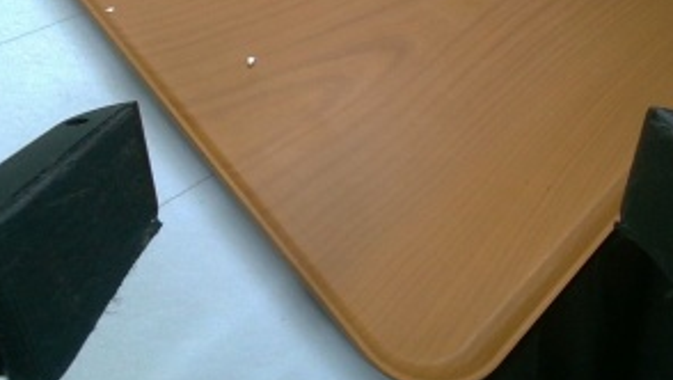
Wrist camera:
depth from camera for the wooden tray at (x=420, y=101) 22.2 cm
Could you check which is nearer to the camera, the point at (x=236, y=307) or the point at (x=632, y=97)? the point at (x=236, y=307)
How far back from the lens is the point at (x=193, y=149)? 19.2 cm
